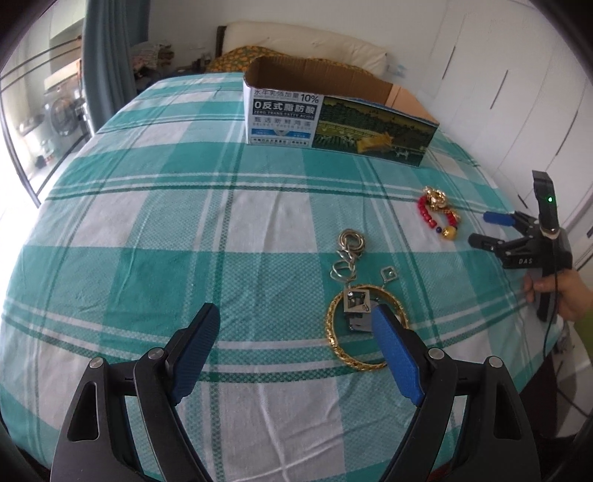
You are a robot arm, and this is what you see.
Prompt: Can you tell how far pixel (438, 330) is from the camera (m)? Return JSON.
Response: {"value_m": 0.160}

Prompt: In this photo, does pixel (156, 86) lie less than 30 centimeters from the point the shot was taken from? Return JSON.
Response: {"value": false}

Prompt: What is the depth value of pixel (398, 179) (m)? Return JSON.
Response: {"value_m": 0.285}

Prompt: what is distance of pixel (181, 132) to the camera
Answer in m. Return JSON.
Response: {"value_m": 0.280}

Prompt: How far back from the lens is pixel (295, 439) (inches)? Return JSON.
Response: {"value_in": 4.0}

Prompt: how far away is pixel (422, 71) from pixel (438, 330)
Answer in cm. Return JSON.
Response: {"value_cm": 312.1}

